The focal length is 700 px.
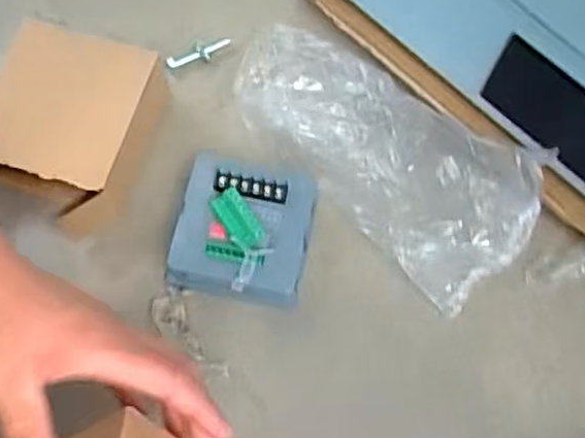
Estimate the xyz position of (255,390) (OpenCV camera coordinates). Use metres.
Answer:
(-0.026, 0.122, 0.495)

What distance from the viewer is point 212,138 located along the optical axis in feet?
1.832

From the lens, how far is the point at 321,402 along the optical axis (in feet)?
1.627

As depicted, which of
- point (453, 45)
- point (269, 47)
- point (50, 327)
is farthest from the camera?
point (453, 45)

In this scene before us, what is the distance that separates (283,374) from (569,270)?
223 millimetres

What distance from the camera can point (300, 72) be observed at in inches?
21.28

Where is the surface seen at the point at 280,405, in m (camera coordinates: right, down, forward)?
(-0.009, 0.132, 0.493)

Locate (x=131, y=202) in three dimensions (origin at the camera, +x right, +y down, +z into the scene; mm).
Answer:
(-117, -12, 508)

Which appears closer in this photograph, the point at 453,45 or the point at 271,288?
the point at 271,288

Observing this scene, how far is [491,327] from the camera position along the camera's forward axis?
1.679 feet

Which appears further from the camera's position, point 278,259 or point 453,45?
point 453,45

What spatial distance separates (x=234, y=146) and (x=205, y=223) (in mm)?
87

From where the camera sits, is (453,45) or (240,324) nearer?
(240,324)

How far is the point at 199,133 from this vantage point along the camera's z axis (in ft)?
1.839

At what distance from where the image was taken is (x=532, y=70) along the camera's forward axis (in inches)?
18.68

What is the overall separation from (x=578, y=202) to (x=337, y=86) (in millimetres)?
200

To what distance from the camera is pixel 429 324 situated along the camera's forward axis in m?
0.512

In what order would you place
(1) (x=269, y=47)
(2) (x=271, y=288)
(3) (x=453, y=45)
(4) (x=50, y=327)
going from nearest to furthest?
(4) (x=50, y=327) → (2) (x=271, y=288) → (1) (x=269, y=47) → (3) (x=453, y=45)

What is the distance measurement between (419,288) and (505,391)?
3.70 inches

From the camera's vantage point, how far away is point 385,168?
0.531 metres

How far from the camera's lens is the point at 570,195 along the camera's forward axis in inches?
20.30

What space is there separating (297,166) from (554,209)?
196 millimetres

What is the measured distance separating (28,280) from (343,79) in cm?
29.3
